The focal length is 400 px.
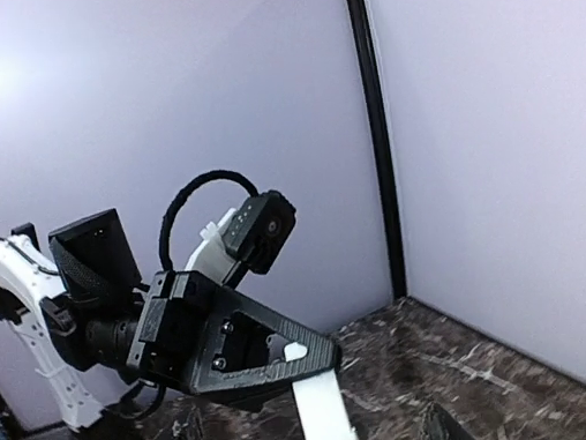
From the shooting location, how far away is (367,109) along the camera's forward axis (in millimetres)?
909

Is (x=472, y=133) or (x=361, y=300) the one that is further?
(x=361, y=300)

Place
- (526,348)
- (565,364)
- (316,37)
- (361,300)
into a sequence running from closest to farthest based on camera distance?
(565,364)
(526,348)
(316,37)
(361,300)

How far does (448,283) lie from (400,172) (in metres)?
0.285

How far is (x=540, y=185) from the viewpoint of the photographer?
573 millimetres

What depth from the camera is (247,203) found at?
270 mm

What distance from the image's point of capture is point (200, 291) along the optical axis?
0.222 metres

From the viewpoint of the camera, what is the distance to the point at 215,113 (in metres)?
0.747

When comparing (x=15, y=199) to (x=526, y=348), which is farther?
(x=526, y=348)

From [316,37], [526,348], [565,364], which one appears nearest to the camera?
[565,364]

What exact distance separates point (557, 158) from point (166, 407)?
2.851 ft

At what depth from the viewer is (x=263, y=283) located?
0.861 metres

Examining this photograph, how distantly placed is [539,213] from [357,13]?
59.3cm

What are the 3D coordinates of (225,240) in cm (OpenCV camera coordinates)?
(-4.5, 1.4, 26.0)

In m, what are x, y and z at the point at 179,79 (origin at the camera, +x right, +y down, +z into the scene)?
(-0.219, -0.268, 0.703)

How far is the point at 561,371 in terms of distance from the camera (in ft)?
1.937

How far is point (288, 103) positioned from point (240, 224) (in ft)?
1.999

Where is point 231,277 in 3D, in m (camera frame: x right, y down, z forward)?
(-0.041, 0.038, 0.261)

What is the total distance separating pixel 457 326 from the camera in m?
0.804

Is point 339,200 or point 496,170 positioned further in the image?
point 339,200

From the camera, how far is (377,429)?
0.585m

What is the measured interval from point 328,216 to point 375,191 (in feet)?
0.491

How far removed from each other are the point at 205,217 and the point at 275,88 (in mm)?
302
